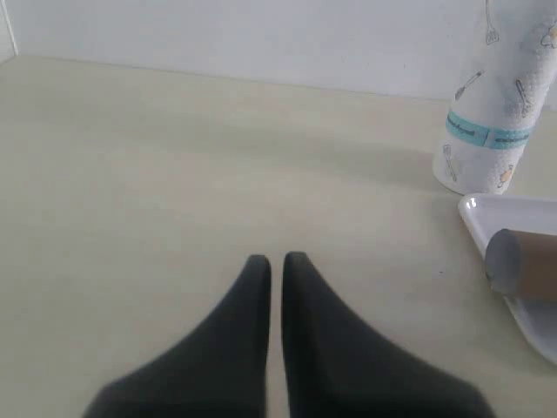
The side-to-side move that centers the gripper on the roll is 20 cm right.
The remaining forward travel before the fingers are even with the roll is 29 cm.
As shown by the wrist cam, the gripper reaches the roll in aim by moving up.
